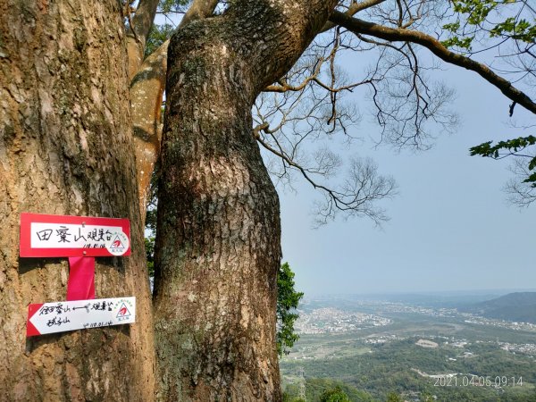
The white sign @ [79, 314]: how long?
Answer: Roughly 0.25 m
How long is the red sign @ [73, 236] in actual size?
Answer: Roughly 0.25 m
How wide does the red ribbon measure?
Answer: Roughly 0.06 m
What distance separates the red sign @ [73, 236] from the camera?
Answer: Roughly 1.28 m
